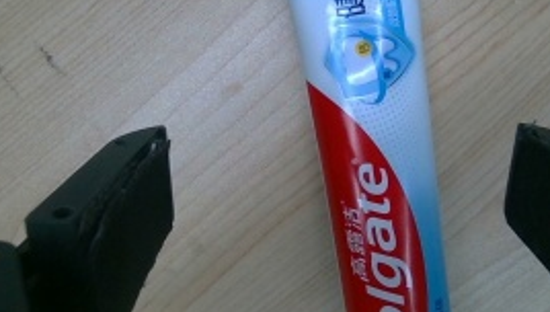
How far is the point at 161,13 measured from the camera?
181 mm

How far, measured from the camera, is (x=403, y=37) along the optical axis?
0.150 m

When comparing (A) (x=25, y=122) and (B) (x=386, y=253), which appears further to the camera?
(A) (x=25, y=122)

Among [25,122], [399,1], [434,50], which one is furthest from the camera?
[25,122]

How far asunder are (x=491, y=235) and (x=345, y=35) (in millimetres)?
100

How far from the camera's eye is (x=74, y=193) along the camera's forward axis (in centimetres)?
7.2

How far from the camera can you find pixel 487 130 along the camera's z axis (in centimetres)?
17.2

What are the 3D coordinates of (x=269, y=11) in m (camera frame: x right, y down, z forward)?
(-0.002, -0.058, 0.176)

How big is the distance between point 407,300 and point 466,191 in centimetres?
5.4

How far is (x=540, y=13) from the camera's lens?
164 mm

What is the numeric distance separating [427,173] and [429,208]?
1.2 cm

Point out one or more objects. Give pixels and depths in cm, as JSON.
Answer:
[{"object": "tube", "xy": [372, 134], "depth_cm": 14.9}]

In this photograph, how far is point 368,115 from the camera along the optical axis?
5.88 inches

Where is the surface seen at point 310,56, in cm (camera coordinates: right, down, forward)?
(1.3, -3.5, 15.5)

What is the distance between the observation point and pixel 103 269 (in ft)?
0.233

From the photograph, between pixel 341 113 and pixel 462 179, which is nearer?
pixel 341 113

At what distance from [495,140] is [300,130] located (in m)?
0.077

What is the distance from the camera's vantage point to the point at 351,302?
158 mm
